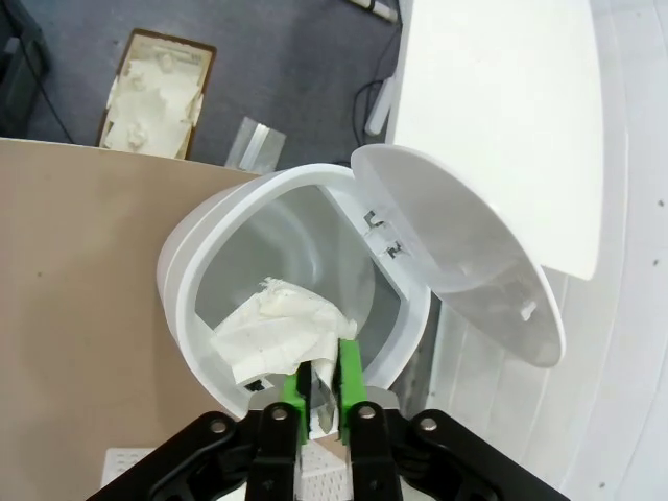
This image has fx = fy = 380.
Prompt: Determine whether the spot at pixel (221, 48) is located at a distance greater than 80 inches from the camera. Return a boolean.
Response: False

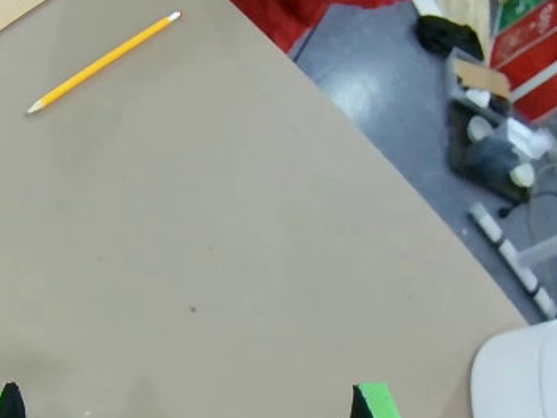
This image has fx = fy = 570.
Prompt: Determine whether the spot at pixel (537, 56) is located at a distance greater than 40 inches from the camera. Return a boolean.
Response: True

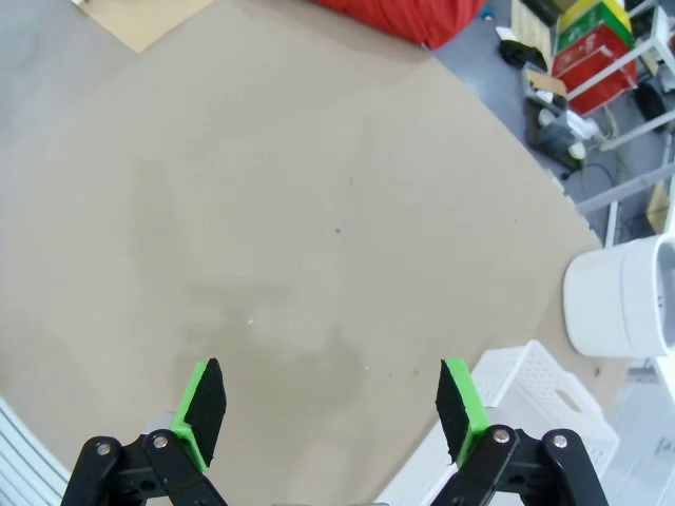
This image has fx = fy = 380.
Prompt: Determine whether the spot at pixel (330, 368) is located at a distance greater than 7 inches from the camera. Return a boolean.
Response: True

